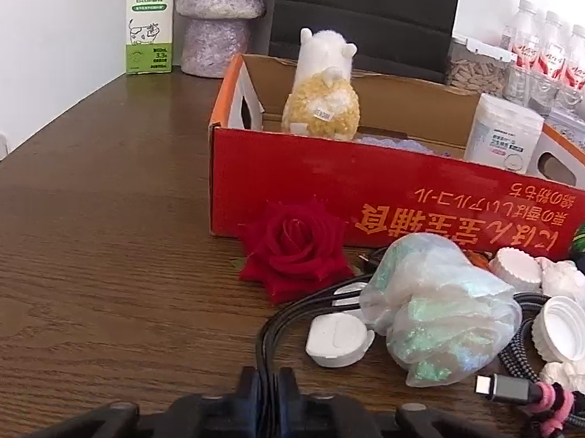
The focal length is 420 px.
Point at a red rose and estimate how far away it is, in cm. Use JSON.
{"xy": [297, 249], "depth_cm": 20.8}
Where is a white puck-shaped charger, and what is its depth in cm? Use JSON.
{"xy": [336, 341], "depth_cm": 18.3}
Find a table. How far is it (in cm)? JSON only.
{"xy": [48, 263], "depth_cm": 22.1}
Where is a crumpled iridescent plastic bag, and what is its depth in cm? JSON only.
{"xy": [439, 313], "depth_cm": 15.8}
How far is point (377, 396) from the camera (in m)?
0.175
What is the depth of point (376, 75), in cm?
38.7
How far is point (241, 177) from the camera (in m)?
0.222
